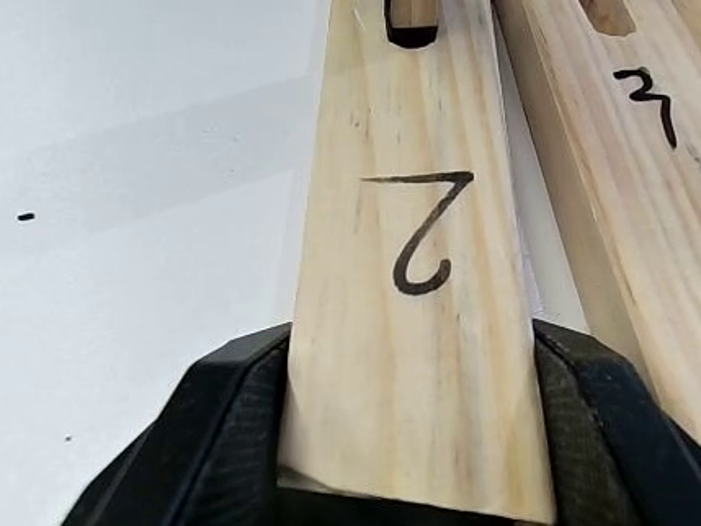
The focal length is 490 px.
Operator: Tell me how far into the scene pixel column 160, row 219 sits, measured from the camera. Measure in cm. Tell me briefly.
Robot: Somewhere near 13.1 cm.
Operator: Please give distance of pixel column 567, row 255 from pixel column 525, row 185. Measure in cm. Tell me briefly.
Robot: Around 2.1 cm.
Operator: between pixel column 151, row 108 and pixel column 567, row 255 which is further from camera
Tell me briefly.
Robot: Pixel column 151, row 108 is the more distant one.
